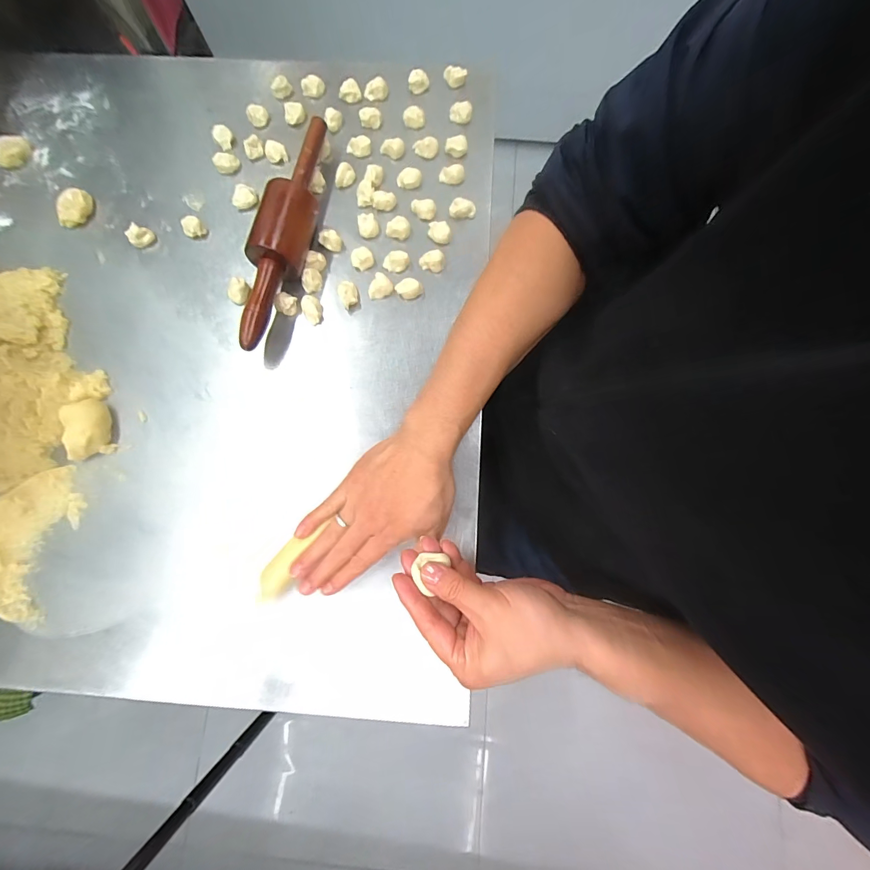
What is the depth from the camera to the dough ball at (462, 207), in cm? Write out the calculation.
Edge pixels: (448, 208), (476, 208)
Actual span parallel to the image plane ≈ 3.3 cm
Span in the image = 476 - 448 = 28 px
Focal length ≈ 380 px
Depth = focal length · actual span / span in the image = 380 · 3.3 / 28 = 44.8 cm
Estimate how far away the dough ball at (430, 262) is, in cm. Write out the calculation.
Edge pixels: (419, 261), (445, 261)
Actual span parallel to the image plane ≈ 3.1 cm
Span in the image = 445 - 419 = 26 px
Depth = focal length · actual span / span in the image = 380 · 3.1 / 26 = 45.3 cm
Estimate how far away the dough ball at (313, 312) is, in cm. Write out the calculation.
Edge pixels: (313, 295), (313, 325)
Actual span parallel to the image plane ≈ 3.5 cm
Span in the image = 325 - 295 = 30 px
Depth = focal length · actual span / span in the image = 380 · 3.5 / 30 = 44.3 cm
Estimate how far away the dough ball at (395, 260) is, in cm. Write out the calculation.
Edge pixels: (382, 263), (410, 263)
Actual span parallel to the image plane ≈ 3.3 cm
Span in the image = 410 - 382 = 28 px
Depth = focal length · actual span / span in the image = 380 · 3.3 / 28 = 44.8 cm
